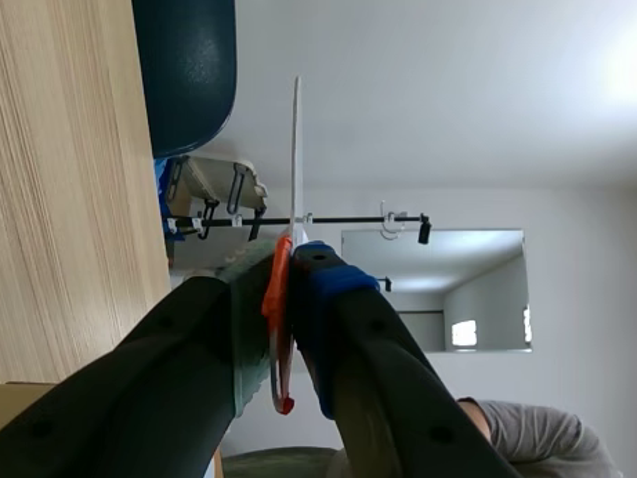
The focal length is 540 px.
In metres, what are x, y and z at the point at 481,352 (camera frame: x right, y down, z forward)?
(0.738, 0.516, 2.410)

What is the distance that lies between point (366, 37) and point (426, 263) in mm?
1451

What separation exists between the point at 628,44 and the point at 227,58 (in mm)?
1361

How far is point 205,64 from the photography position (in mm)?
535

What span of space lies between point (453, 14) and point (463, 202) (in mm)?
1274

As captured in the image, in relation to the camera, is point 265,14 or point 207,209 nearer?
point 265,14

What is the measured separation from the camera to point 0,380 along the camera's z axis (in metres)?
0.29

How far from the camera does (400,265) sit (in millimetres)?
2687

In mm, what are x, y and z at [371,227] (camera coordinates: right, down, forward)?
(255, -56, 2609)

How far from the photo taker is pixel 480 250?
260.3 centimetres

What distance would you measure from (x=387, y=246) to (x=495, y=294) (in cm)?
58.9

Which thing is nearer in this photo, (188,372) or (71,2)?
(188,372)

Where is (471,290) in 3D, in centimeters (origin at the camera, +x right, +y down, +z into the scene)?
(75.8, 25.6, 264.2)

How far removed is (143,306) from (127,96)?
0.18m

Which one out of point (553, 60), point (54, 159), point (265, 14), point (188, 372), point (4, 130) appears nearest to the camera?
point (188, 372)

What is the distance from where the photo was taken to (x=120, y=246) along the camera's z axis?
44.7 cm

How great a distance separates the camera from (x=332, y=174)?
239.2 centimetres

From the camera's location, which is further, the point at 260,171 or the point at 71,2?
the point at 260,171

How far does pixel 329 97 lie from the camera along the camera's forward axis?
1772mm

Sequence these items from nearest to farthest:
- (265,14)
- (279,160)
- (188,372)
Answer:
(188,372) → (265,14) → (279,160)

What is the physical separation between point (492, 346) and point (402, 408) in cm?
273.4

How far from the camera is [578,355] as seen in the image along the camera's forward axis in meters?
2.36

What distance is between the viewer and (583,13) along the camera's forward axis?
4.400 ft
